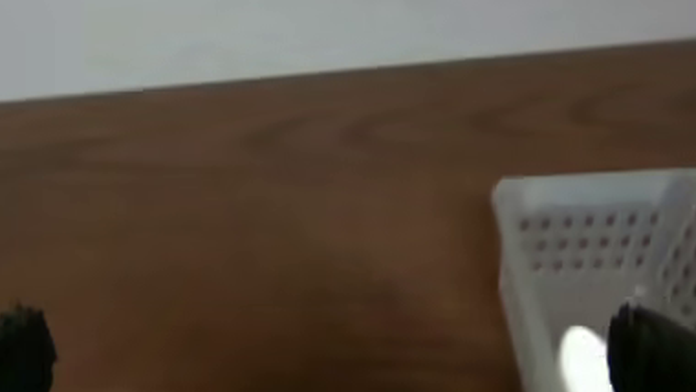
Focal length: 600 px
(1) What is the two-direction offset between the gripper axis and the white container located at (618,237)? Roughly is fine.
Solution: right 19 centimetres / down 16 centimetres
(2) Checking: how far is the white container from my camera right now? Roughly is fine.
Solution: 38 centimetres
